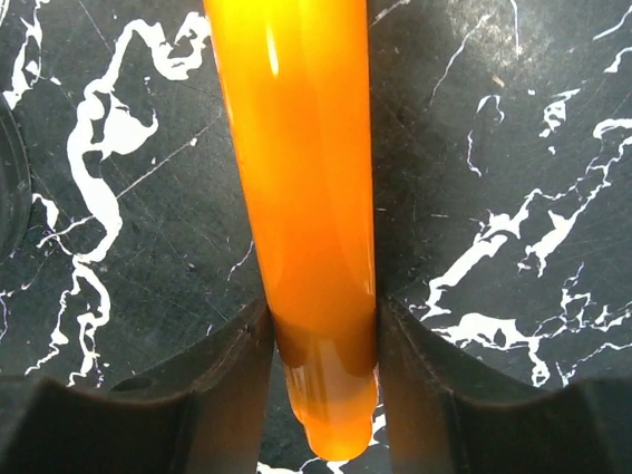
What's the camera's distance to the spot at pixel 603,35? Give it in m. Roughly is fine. 0.11 m
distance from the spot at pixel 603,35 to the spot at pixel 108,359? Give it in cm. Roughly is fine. 20 cm
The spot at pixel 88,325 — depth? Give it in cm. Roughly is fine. 18 cm
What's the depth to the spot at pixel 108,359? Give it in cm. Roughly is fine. 18 cm
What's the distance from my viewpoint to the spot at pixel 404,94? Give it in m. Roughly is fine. 0.12 m
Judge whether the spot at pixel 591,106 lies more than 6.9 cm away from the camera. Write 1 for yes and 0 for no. 1
